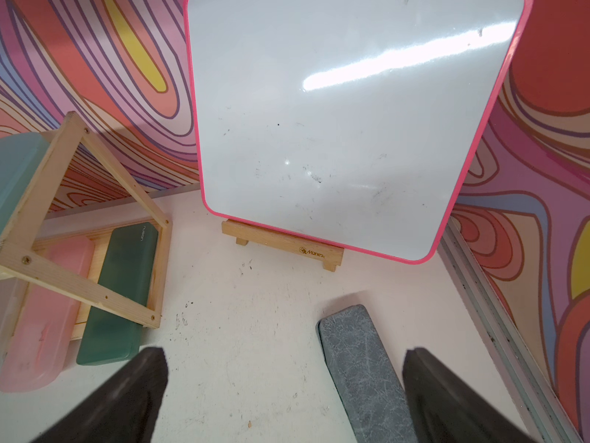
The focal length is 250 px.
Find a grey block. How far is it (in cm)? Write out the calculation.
Location: (365, 379)
Endpoints: (338, 392), (393, 370)
Size in the image = sqrt((393 - 338)^2 + (392 - 370)^2) = 59 px
Real size ≈ 7.1 cm
Depth = focal length * real size / size in the image = 250 * 7.1 / 59 = 30.1 cm
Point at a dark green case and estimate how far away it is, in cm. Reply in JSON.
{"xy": [112, 334], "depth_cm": 33.3}
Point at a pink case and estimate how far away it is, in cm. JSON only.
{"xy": [33, 365], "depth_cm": 33.2}
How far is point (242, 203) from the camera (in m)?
0.387
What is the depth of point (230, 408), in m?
0.316
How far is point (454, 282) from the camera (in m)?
0.367
